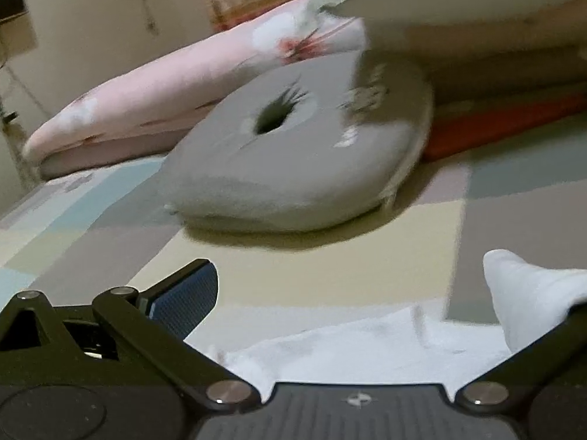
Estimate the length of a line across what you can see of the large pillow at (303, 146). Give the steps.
Physical size ~ 32.0 cm
Edges: (160, 188), (432, 110)
Size in the image = sqrt((432 - 160)**2 + (188 - 110)**2) = 283 px
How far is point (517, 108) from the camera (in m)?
0.507
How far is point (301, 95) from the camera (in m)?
0.534
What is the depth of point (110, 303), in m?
0.079
